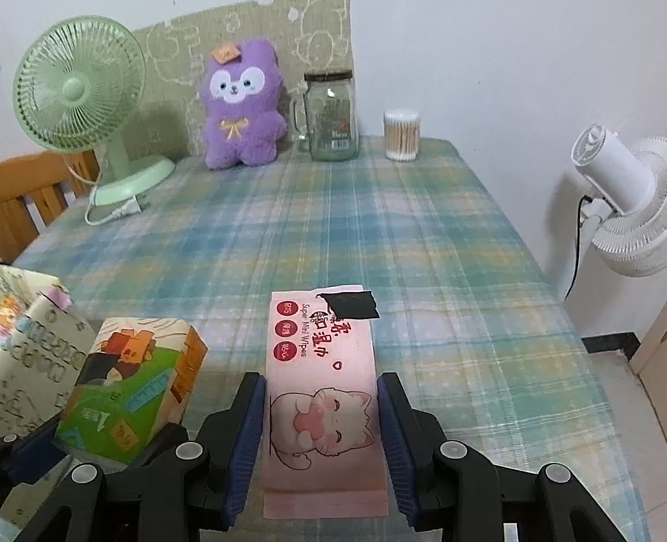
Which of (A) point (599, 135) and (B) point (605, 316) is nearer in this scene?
(A) point (599, 135)

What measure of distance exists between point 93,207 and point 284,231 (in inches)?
14.97

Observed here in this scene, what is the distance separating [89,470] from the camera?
2.30 inches

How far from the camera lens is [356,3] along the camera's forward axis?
46.7cm

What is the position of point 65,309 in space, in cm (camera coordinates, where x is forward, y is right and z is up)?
(17.4, -16.5, -2.1)

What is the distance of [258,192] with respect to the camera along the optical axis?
455 mm

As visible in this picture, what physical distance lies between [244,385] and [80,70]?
509mm

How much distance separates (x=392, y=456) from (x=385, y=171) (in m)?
0.444

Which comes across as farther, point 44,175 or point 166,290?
point 44,175

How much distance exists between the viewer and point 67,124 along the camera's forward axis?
375mm

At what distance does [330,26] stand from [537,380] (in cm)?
57.9

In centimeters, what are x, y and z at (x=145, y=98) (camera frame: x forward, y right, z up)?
(55.6, -35.3, 33.6)

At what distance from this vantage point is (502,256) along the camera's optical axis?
31.7cm

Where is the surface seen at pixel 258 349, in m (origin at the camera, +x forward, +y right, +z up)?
(0.248, -0.054, -0.056)

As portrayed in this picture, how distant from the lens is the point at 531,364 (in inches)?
8.56

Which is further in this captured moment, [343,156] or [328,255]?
[343,156]

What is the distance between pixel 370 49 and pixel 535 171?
1.332 feet

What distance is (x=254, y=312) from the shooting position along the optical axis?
279 millimetres

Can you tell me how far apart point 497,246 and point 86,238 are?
52.1 cm

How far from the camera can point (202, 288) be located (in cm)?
30.7

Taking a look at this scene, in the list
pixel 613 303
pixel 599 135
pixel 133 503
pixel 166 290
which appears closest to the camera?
pixel 133 503

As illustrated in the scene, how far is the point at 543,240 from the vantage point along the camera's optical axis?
0.733m

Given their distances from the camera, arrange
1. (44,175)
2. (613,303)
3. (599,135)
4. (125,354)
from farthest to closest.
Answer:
1. (613,303)
2. (44,175)
3. (599,135)
4. (125,354)
